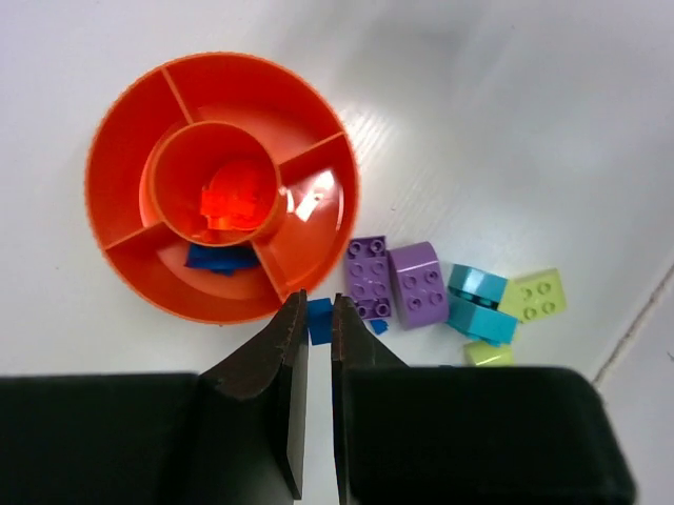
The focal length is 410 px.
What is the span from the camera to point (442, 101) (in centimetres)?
32.9

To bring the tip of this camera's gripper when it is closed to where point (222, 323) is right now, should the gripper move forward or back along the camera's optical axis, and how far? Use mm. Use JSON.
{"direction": "forward", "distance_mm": 81}

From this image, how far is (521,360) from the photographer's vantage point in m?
0.34

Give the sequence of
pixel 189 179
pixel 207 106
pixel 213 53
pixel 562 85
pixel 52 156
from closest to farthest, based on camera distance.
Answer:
pixel 213 53
pixel 189 179
pixel 207 106
pixel 52 156
pixel 562 85

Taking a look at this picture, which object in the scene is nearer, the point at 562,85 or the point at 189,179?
the point at 189,179

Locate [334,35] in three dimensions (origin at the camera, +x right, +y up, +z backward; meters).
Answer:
(-0.005, 0.169, -0.318)

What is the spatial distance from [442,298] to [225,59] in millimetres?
206

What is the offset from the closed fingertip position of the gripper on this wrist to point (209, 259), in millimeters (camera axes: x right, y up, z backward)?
(-78, 14, -116)

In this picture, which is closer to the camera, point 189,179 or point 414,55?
point 189,179

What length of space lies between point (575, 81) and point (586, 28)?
0.04 metres

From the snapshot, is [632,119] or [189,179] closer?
[189,179]

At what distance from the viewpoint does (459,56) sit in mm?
328

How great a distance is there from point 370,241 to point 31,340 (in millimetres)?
265

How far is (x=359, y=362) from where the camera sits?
85 mm

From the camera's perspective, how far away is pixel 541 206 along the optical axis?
341mm

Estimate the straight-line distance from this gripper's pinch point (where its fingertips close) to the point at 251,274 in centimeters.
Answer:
14.8

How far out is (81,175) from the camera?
0.30 metres

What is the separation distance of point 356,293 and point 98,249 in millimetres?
197

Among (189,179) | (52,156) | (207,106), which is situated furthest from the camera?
(52,156)

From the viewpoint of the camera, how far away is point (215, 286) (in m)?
0.29

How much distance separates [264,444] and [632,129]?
40.6cm

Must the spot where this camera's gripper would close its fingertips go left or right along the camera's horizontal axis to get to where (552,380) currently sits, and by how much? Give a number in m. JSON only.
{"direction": "right", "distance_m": 0.024}

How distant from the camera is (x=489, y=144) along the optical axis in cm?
33.4

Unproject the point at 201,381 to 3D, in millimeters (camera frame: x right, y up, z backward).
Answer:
(-14, -13, -40)

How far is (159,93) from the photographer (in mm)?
236

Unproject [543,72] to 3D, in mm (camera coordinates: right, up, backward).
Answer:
(166, 149, -336)

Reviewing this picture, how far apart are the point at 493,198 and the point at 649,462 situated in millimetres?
270
